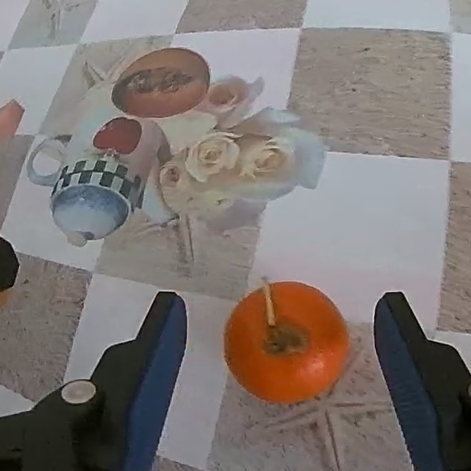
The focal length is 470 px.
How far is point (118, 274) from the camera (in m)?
0.174
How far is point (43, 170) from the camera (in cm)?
20.7
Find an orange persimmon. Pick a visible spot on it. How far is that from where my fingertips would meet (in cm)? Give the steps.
Where the fingertips would meet: at (279, 313), depth ≈ 12.9 cm
Orange persimmon: at (288, 356), depth ≈ 11.8 cm
Ahead = object depth − fingertip depth = 11.8 − 12.9 = -1.1 cm
Right of the fingertips ≈ 0.2 cm
Down from the fingertips ≈ 0.9 cm
Total distance = √(ahead² + right² + down²) = √((-1.1)² + 0.2² + 0.9²) = 1.4 cm
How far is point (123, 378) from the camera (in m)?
0.080
